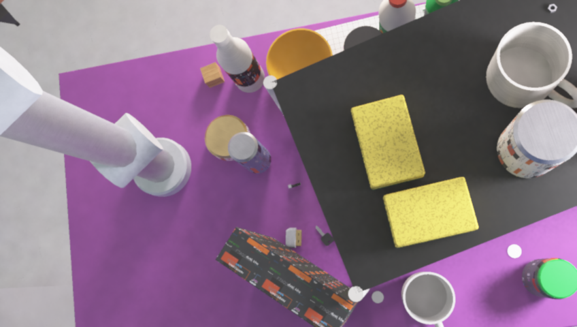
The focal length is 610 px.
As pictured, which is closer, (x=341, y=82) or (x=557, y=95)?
(x=557, y=95)

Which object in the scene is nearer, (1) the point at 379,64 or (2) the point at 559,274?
(1) the point at 379,64

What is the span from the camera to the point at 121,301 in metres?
1.163

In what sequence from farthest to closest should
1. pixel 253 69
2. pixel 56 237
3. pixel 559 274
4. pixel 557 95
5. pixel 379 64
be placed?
pixel 56 237 → pixel 253 69 → pixel 559 274 → pixel 379 64 → pixel 557 95

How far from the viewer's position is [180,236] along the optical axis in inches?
45.95

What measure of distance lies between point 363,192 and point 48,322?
131.1cm

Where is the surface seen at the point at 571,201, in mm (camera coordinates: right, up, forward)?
(355, -47, 761)

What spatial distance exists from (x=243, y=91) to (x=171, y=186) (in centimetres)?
23.3

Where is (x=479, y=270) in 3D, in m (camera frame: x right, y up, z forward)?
(0.337, -0.189, 1.071)

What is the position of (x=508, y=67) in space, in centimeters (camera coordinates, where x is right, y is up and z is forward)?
(28.9, 12.6, 79.7)

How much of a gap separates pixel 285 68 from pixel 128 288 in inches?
20.56

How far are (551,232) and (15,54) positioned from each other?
6.318ft

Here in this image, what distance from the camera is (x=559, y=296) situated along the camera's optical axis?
935mm

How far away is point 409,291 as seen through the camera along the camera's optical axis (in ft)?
3.543

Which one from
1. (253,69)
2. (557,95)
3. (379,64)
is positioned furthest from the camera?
(253,69)

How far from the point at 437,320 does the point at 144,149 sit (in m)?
0.546

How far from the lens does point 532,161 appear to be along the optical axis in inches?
26.71

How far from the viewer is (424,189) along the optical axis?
757mm

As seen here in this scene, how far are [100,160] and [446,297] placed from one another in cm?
62.9

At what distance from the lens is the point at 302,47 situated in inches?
46.57

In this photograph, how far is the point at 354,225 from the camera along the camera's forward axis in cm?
79.7

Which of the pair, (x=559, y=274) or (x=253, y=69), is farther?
(x=253, y=69)

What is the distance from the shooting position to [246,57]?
1.055 m
